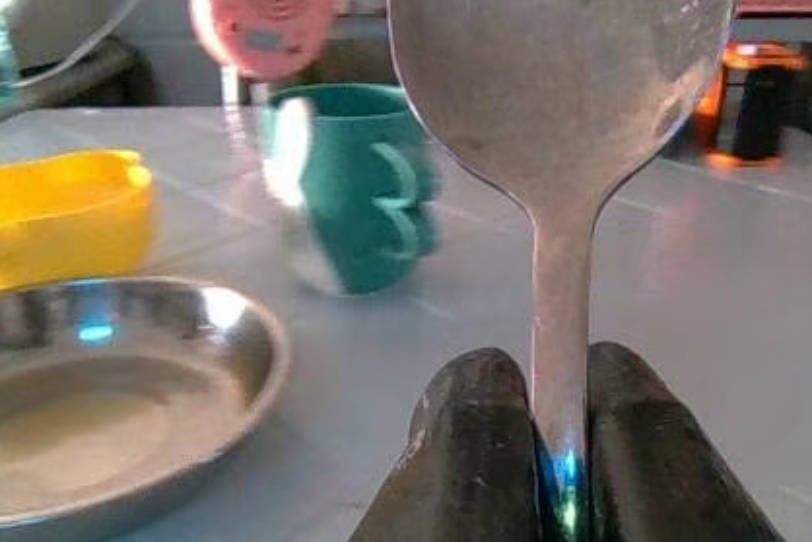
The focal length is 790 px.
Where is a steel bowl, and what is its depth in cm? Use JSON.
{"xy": [41, 418], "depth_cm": 29.4}
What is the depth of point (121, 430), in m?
0.290
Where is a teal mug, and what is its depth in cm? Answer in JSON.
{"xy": [348, 169], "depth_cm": 35.8}
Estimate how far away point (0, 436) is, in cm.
28.6
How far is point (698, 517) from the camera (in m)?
0.064
